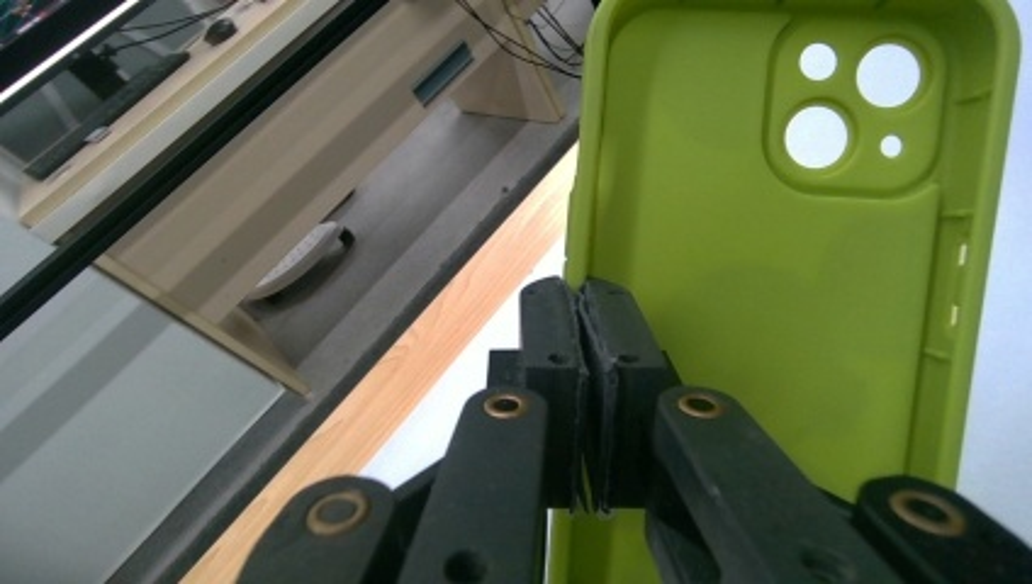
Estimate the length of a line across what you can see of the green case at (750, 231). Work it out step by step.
Real size ≈ 6.9 cm
Opposite edges: (570, 212), (986, 256)
Size in pixels = √((986 - 570)² + (256 - 212)²) = 418 px
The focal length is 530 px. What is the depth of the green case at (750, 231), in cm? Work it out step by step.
Depth = focal length · real size / size in pixels = 530 · 6.9 / 418 = 8.7 cm
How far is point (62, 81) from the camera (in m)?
1.500
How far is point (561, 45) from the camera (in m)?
1.700
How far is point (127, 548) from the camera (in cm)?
129.1
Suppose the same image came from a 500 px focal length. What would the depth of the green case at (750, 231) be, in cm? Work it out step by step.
Depth = focal length · real size / size in pixels = 500 · 6.9 / 418 = 8.3 cm
